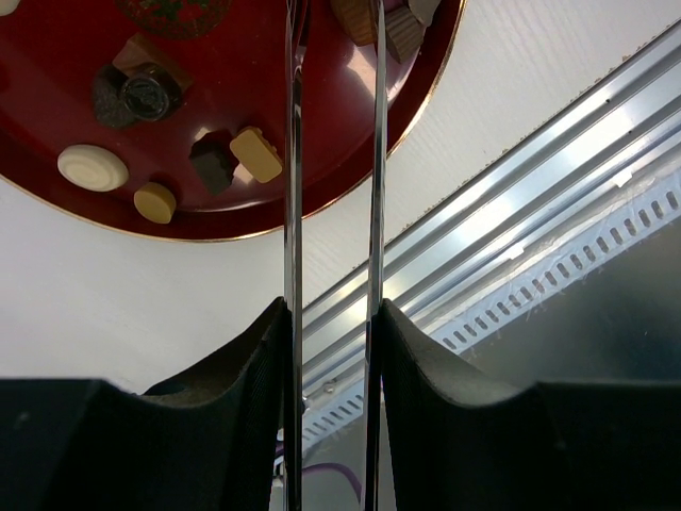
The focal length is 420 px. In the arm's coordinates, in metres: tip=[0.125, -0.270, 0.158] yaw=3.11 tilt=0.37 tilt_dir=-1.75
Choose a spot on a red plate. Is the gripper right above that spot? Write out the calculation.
Red plate: pixel (55, 43)
Where the gripper would land: (321, 180)
Offset right in the image ~ -0.143 m
Offset up in the image ~ 0.080 m
Image right, in the arm's axes = (cos(yaw), sin(yaw)) = (cos(3.11), sin(3.11)) = (-1.000, 0.032)
Image up, in the arm's axes = (-sin(yaw), cos(yaw)) = (-0.032, -1.000)
Move = offset right * image right + offset up * image up = -0.143 * (-1.000, 0.032) + 0.080 * (-0.032, -1.000) = (0.140, -0.085) m
Goal = tip + move = (0.125, -0.270) + (0.140, -0.085) = (0.265, -0.355) m
Length of the move = sqrt(0.140**2 + (-0.085)**2) = 0.164 m
Lined up (within 0.02 m)? 0.164 >= 0.02, so no
